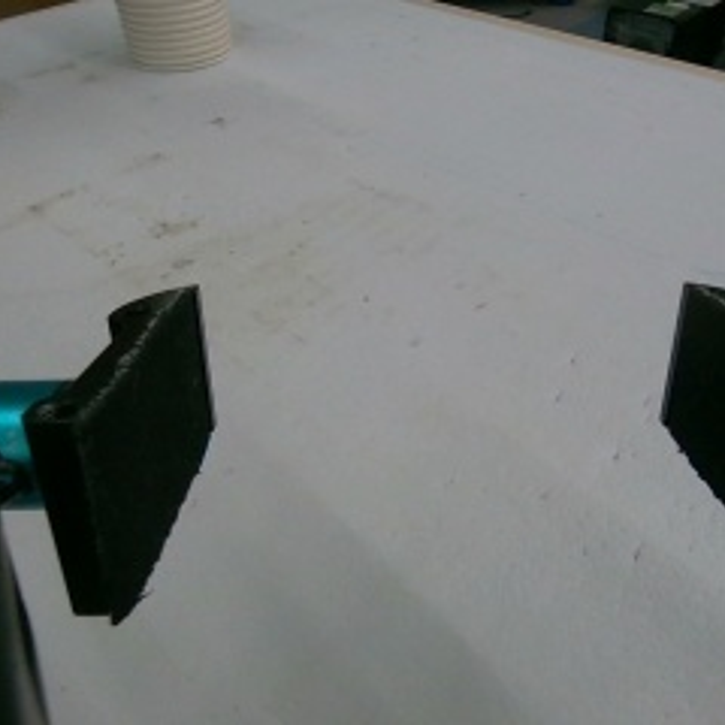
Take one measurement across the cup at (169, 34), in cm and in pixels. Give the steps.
Real span ≈ 6.7 cm
Opposite edges: (125, 34), (228, 34)
Apparent span = 228 − 125 = 103 px
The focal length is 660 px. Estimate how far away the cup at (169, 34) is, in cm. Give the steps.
Depth = focal length × real span / apparent span = 660 × 6.7 / 103 = 42.9 cm
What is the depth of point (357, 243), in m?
0.29
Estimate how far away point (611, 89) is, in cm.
40.3
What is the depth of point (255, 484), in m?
0.20
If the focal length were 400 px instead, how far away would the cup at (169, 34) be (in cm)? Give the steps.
Depth = focal length × real span / apparent span = 400 × 6.7 / 103 = 26.0 cm
